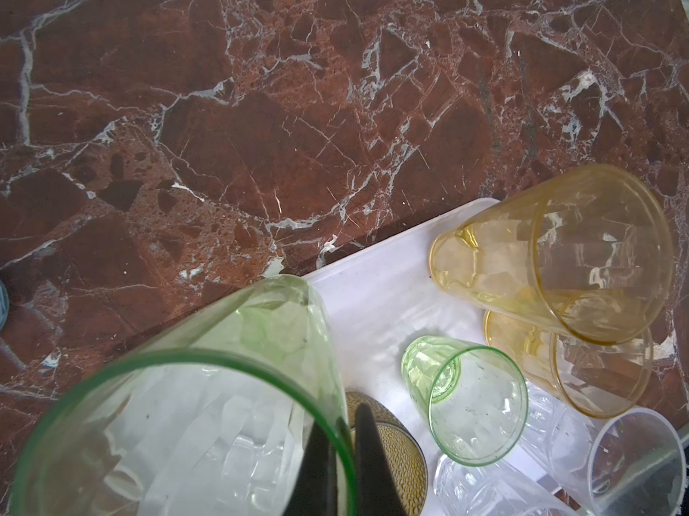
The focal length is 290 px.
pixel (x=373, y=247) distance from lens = 25.2 cm
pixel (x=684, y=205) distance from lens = 33.0 cm
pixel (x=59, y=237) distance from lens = 22.7 cm
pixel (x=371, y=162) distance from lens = 26.9 cm
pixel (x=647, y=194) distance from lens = 14.4 cm
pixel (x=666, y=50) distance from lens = 33.4 cm
